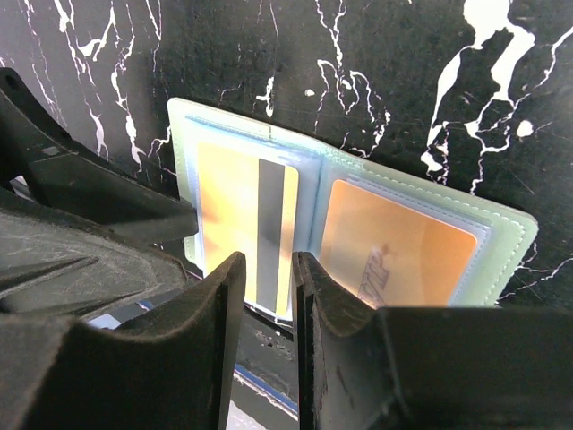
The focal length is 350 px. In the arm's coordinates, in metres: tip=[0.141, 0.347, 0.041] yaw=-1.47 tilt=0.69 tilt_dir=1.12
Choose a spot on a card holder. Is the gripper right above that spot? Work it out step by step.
Card holder: pixel (462, 246)
Spot straight below the gripper: (288, 240)
Offset right in the image ≈ 0.069 m
Offset up in the image ≈ 0.022 m
Image right, in the arm's axes = (cos(yaw), sin(yaw)) = (cos(-1.47), sin(-1.47)) = (0.101, -0.995)
Image up, in the arm's axes = (-sin(yaw), cos(yaw)) = (0.995, 0.101)
Move = offset right * image right + offset up * image up = 0.069 * (0.101, -0.995) + 0.022 * (0.995, 0.101) = (0.029, -0.066) m
Goal = tip + move = (0.141, 0.347) + (0.029, -0.066) = (0.170, 0.281) m
Length of the move = sqrt(0.029^2 + (-0.066)^2) = 0.072 m
Lined up (within 0.02 m)? 0.072 >= 0.02, so no
